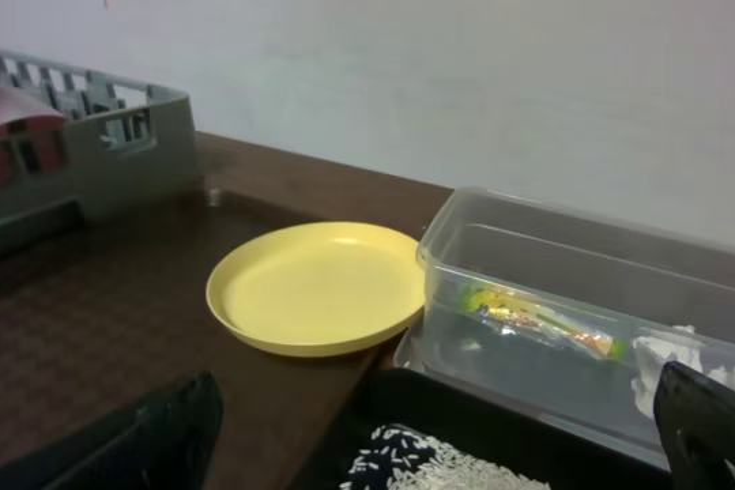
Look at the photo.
The gap from the gripper tips to the yellow plate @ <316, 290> is around 30.6 cm.
From the hand's current position, the black tray @ <400, 399> is to the left.
The estimated depth of the black tray @ <400, 399> from the camera is 28.5 cm.
